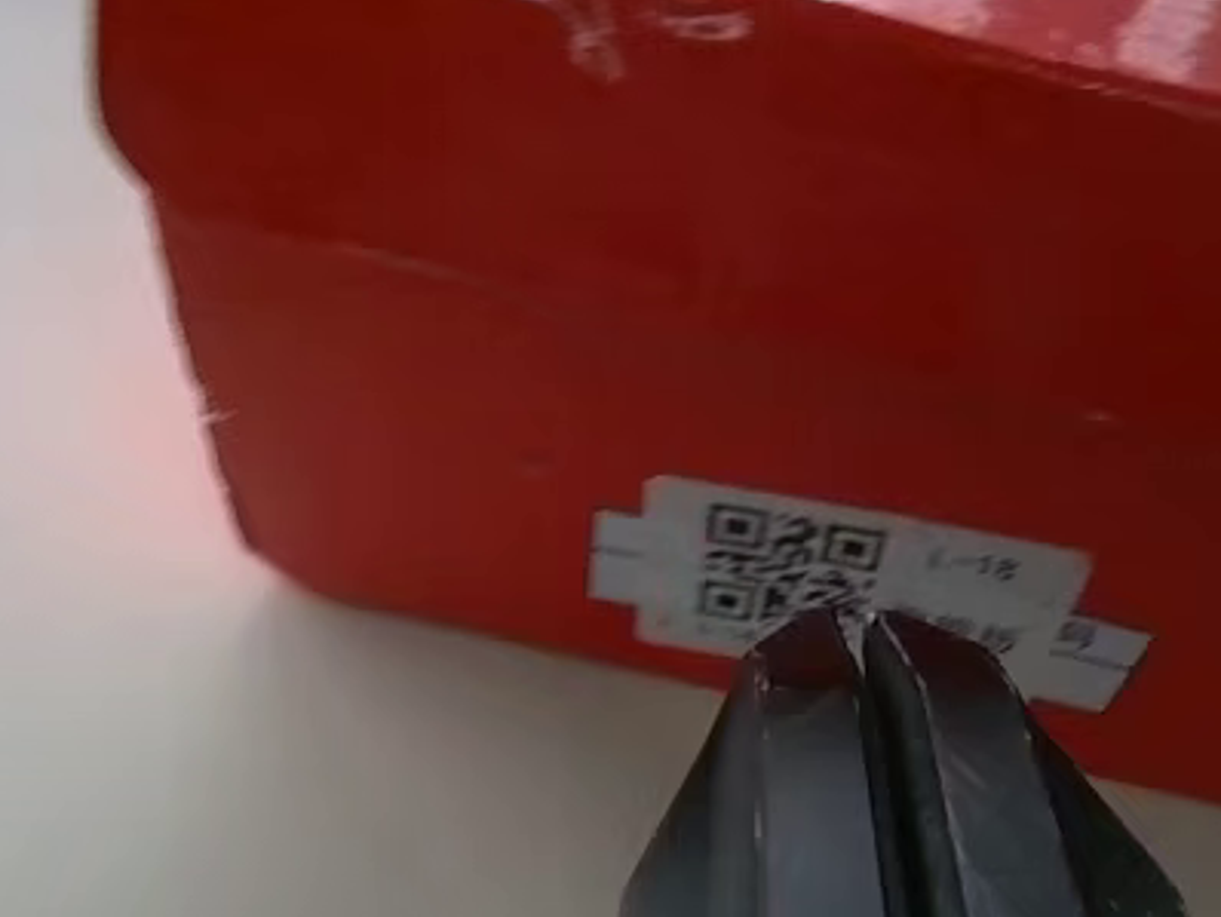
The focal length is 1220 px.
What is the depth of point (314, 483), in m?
0.117
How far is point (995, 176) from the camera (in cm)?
8.3
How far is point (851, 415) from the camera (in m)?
0.098
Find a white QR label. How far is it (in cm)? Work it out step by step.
Location: (716, 562)
Endpoints: (592, 549), (1147, 639)
Apparent size = √((1147 − 592)² + (639 − 549)²) = 562 px
Real size ≈ 5.4 cm
Depth = focal length × real size / apparent size = 1220 × 5.4 / 562 = 11.7 cm
